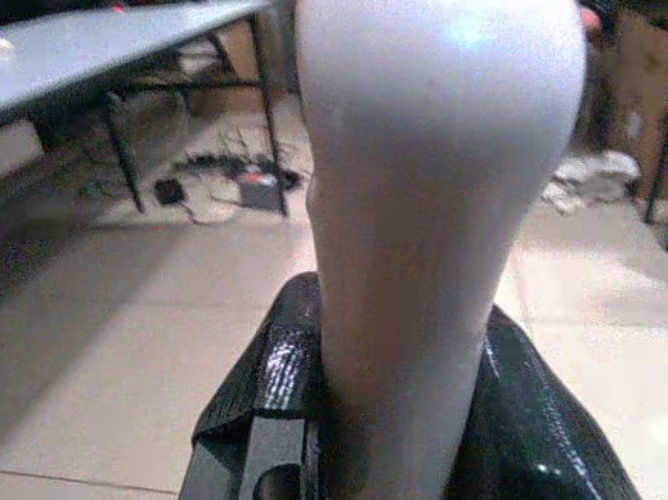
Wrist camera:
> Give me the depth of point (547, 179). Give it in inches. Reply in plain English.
The camera is separated from point (547, 179) by 2.3in.
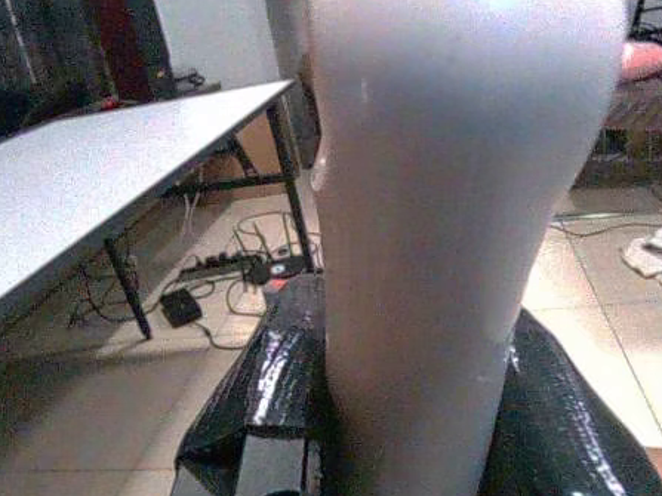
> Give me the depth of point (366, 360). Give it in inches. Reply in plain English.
The camera is separated from point (366, 360) by 2.3in.
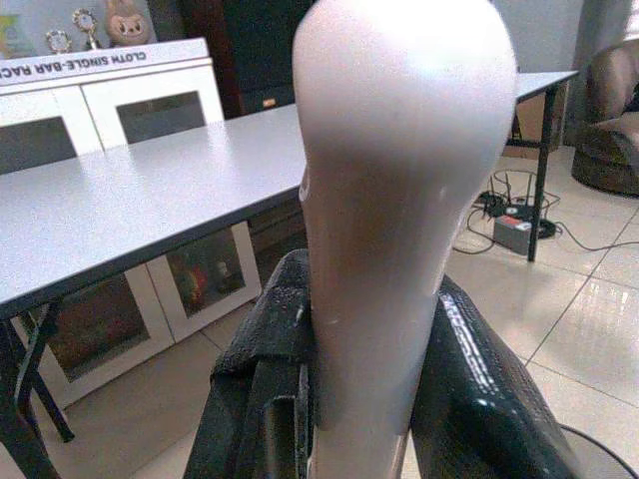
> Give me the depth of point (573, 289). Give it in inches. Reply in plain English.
The camera is separated from point (573, 289) by 48.8in.
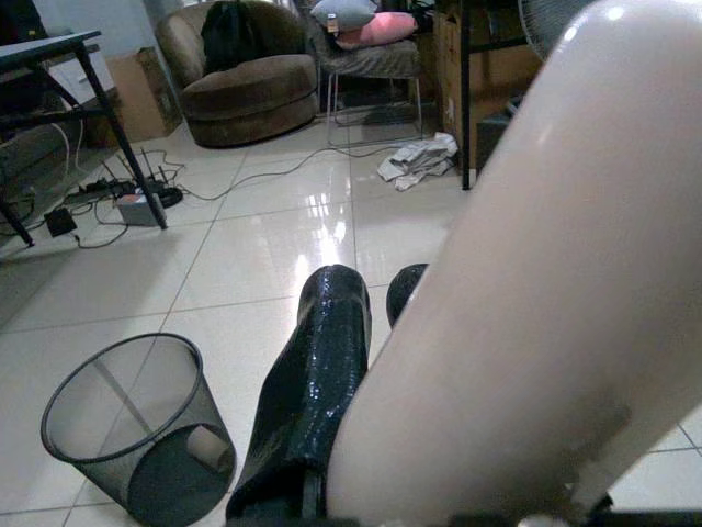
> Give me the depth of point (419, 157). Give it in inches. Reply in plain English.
The camera is separated from point (419, 157) by 59.5in.
